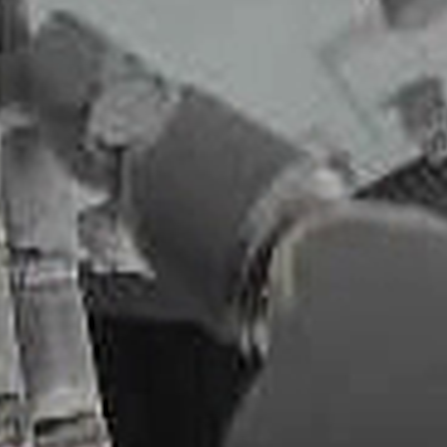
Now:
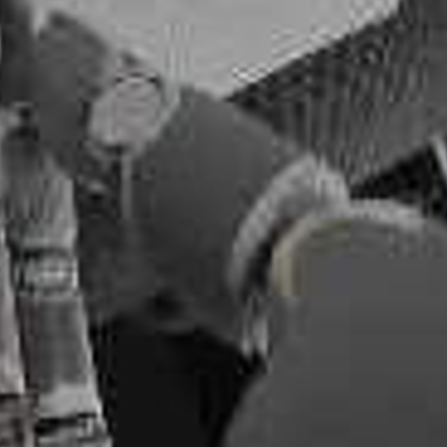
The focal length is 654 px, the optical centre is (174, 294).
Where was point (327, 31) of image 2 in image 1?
out of view
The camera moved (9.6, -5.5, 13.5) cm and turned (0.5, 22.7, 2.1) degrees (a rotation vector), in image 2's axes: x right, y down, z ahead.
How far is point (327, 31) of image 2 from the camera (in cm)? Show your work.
In image 1: out of view, so can't triangulate
Estimated depth ~ 25.2 cm
